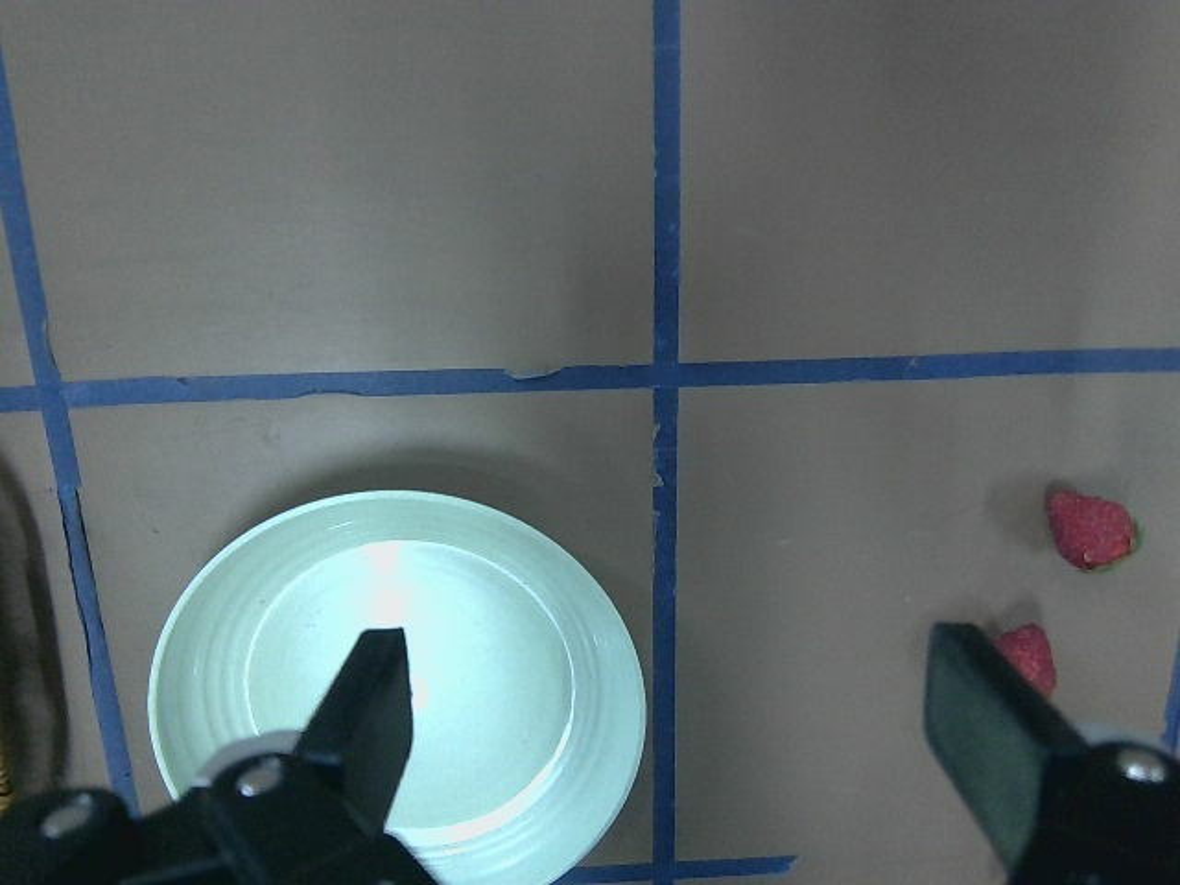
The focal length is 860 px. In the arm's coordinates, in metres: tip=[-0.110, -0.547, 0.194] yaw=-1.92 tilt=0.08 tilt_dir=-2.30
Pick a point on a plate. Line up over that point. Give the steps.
Plate: at (526, 681)
Where the gripper would land: (607, 425)
Offset right in the image ≈ -0.037 m
Offset up in the image ≈ -0.109 m
Image right, in the arm's axes = (cos(yaw), sin(yaw)) = (cos(-1.92), sin(-1.92)) = (-0.342, -0.940)
Image up, in the arm's axes = (-sin(yaw), cos(yaw)) = (0.940, -0.342)
Move = offset right × image right + offset up × image up = -0.037 × (-0.342, -0.940) + (-0.109) × (0.940, -0.342) = (-0.090, 0.072) m
Goal = tip + move = (-0.110, -0.547) + (-0.090, 0.072) = (-0.200, -0.475) m
Distance to move = √((-0.090)² + 0.072²) = 0.115 m
Lined up before the move (within 0.02 m)? 0.115 ≥ 0.02, so no
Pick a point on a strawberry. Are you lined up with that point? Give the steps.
Strawberry: at (1096, 533)
Where the gripper would land: (607, 425)
Offset right in the image ≈ 0.195 m
Offset up in the image ≈ -0.046 m
Image right, in the arm's axes = (cos(yaw), sin(yaw)) = (cos(-1.92), sin(-1.92)) = (-0.342, -0.940)
Image up, in the arm's axes = (-sin(yaw), cos(yaw)) = (0.940, -0.342)
Move = offset right × image right + offset up × image up = 0.195 × (-0.342, -0.940) + (-0.046) × (0.940, -0.342) = (-0.110, -0.168) m
Goal = tip + move = (-0.110, -0.547) + (-0.110, -0.168) = (-0.220, -0.715) m
Distance to move = √((-0.110)² + (-0.168)²) = 0.201 m
Lined up (within 0.02 m)? 0.201 ≥ 0.02, so no
